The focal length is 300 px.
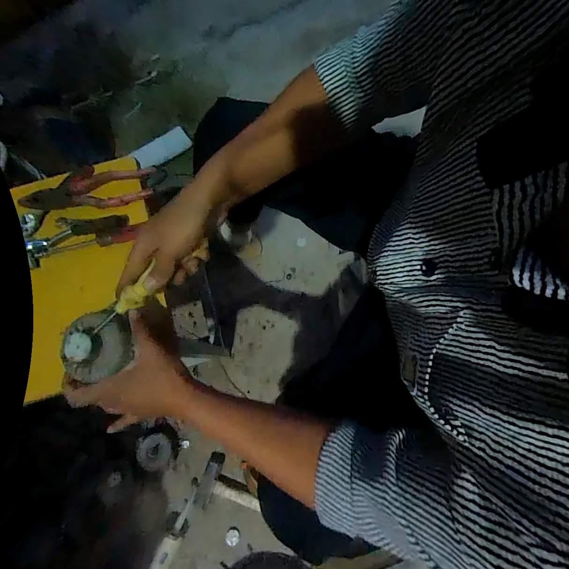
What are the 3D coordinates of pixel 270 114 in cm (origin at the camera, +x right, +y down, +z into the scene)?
(-1.4, -17.1, 30.2)

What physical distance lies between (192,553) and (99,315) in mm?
635

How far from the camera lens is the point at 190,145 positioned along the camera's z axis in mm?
955

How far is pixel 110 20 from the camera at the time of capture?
3.309 ft

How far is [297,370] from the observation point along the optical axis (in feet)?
2.602

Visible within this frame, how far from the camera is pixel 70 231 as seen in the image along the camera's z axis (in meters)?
0.435

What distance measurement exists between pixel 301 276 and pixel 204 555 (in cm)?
69.2

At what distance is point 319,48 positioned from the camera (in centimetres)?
106.5

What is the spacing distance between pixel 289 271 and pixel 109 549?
77.2 centimetres

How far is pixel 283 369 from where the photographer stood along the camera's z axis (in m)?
0.792

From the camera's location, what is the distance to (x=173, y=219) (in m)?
0.309

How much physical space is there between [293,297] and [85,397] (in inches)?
22.72

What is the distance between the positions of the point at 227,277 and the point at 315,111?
59.3 cm

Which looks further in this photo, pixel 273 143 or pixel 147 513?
pixel 147 513

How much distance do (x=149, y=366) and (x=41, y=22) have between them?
1263mm

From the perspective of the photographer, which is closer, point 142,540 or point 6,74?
point 142,540

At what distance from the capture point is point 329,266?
855 mm

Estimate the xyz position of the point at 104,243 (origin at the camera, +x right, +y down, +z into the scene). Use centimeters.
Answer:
(-26.5, -6.0, 44.2)

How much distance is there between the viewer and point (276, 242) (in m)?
0.868

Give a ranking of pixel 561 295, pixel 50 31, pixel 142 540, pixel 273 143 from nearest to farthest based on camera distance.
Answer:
pixel 561 295
pixel 273 143
pixel 142 540
pixel 50 31

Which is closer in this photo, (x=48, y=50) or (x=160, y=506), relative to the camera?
(x=160, y=506)

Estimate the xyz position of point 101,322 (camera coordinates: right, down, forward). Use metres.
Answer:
(-0.213, 0.044, 0.348)

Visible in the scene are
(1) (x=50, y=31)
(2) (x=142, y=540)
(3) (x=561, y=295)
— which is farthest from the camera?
(1) (x=50, y=31)
